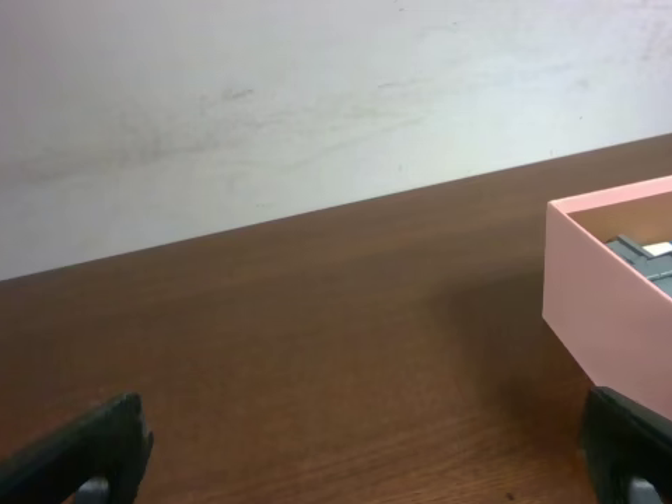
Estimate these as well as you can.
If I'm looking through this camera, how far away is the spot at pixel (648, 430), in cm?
7.0 cm
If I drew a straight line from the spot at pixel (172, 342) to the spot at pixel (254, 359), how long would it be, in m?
0.092 m
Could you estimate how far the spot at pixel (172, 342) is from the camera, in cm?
42.8 cm
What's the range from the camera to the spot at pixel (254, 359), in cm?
38.5 cm
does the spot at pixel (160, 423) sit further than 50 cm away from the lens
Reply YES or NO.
NO
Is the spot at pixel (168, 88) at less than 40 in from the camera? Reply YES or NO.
YES
